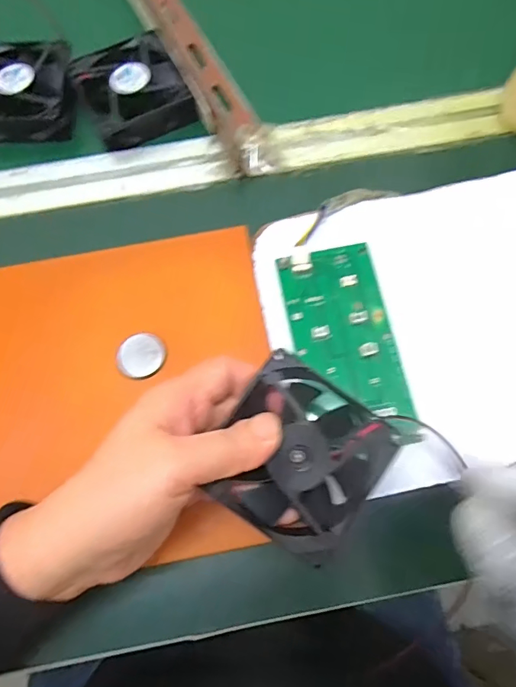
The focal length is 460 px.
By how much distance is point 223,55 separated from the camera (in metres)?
0.491

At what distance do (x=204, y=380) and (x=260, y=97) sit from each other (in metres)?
0.419

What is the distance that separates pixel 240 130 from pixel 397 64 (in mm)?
290

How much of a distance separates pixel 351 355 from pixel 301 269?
0.065 meters

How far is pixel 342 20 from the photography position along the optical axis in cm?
50.7

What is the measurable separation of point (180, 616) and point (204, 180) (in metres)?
0.305

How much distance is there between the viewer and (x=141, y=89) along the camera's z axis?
1.172ft

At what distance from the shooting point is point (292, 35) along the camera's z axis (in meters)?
0.506

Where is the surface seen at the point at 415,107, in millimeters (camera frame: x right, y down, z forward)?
(127, -190, 369)

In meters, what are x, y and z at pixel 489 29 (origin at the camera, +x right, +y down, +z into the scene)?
(0.253, -0.344, 0.502)

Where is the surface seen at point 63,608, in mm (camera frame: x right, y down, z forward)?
(-107, 145, 251)

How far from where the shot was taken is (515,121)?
35.0 centimetres

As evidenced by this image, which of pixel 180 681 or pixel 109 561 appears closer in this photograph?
pixel 109 561

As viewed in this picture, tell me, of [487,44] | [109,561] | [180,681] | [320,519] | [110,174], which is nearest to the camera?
[109,561]

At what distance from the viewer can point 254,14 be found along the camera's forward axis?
1.602 ft

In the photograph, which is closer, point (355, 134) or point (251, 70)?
point (355, 134)

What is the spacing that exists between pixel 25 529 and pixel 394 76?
580mm

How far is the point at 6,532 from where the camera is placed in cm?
19.6

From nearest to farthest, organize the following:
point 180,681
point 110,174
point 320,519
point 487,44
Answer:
1. point 320,519
2. point 180,681
3. point 110,174
4. point 487,44

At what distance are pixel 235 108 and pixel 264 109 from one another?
0.182 m

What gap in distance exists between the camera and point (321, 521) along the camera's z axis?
22.6 cm

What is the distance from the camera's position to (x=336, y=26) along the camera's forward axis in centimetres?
50.9

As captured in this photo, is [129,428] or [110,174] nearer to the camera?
[129,428]
